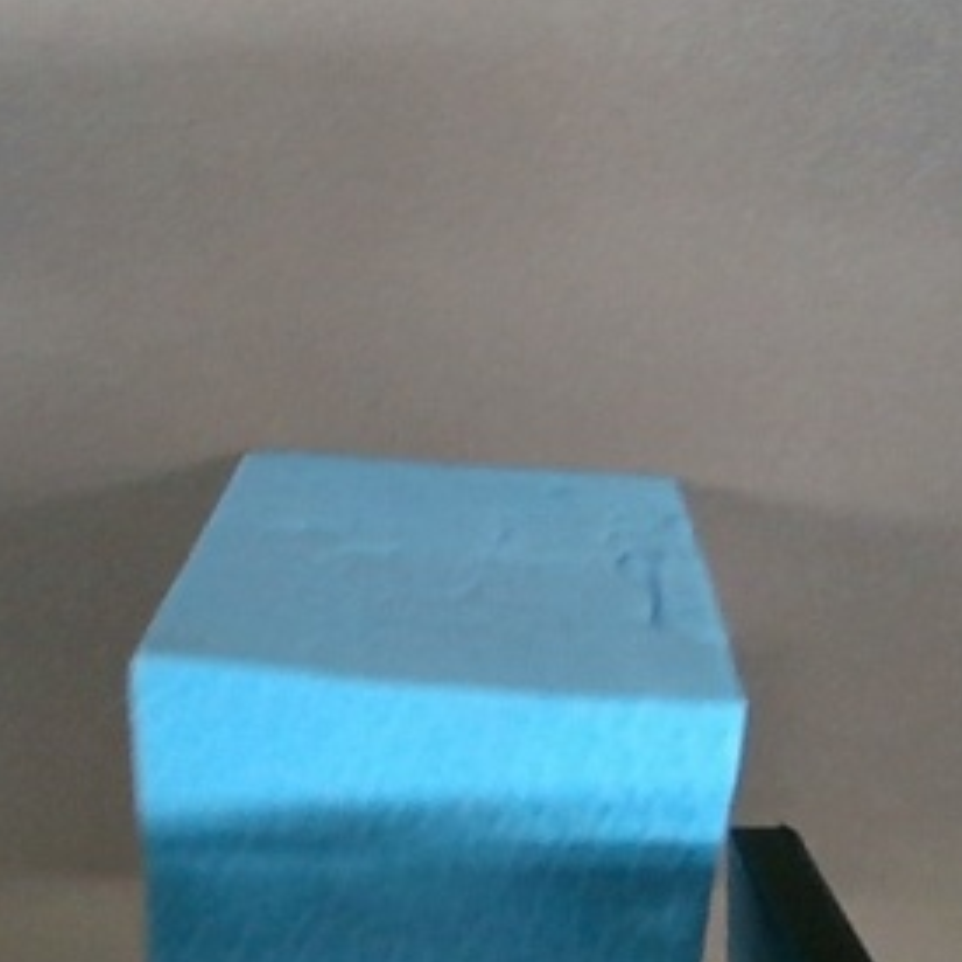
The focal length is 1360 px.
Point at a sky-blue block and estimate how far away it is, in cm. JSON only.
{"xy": [439, 711], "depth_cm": 12.7}
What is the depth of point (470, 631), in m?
0.138
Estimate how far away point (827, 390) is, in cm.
17.4
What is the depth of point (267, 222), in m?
0.173
